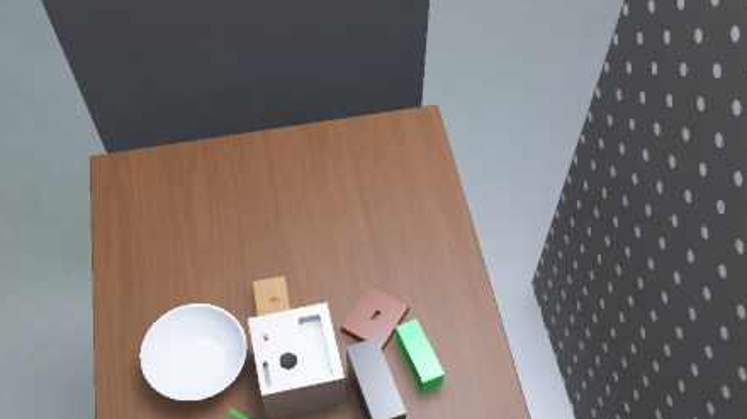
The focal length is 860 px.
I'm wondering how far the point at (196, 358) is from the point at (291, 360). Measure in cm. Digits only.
13
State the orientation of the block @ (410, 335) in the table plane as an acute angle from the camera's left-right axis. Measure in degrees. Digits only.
67
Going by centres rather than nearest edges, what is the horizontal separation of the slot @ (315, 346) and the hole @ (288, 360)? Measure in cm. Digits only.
4
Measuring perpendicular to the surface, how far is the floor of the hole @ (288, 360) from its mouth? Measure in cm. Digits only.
4
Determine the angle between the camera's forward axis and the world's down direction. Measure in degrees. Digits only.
34
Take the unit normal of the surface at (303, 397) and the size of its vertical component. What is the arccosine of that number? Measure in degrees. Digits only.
90
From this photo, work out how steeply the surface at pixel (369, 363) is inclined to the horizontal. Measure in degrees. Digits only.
0
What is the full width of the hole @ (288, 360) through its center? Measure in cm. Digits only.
2
